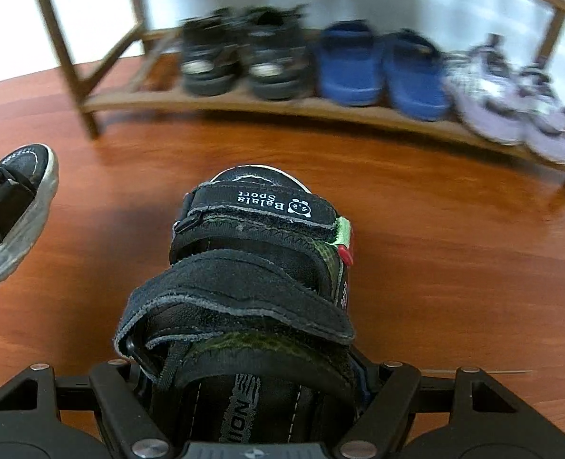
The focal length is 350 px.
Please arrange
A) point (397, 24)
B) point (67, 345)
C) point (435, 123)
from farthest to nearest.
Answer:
1. point (397, 24)
2. point (435, 123)
3. point (67, 345)

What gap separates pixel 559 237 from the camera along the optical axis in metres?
0.353

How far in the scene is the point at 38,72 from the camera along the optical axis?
554 mm

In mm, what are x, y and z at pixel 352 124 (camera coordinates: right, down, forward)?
(89, -134, 434)

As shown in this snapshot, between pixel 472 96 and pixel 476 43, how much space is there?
0.217 m

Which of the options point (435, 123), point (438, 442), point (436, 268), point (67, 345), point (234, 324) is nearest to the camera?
point (438, 442)

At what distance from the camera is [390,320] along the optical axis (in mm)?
290

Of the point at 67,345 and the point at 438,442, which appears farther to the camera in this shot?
the point at 67,345

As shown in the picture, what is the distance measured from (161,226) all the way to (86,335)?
0.422ft

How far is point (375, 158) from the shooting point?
400 mm

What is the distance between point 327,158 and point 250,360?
1.118 ft

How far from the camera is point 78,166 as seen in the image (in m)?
0.386

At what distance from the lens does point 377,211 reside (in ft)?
1.166

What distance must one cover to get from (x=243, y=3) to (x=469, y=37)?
36.2 cm

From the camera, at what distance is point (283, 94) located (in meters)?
0.360

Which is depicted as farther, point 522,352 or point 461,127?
point 461,127

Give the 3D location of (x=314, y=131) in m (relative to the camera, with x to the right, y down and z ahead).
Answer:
(0.040, -0.119, 0.422)

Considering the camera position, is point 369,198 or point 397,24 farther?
point 397,24

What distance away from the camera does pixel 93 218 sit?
1.120ft

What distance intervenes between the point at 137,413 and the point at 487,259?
0.363 meters

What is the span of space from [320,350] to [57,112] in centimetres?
56.2

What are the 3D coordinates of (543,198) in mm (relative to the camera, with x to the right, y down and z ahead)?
(357, -51, 389)

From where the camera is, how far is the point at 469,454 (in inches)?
1.90
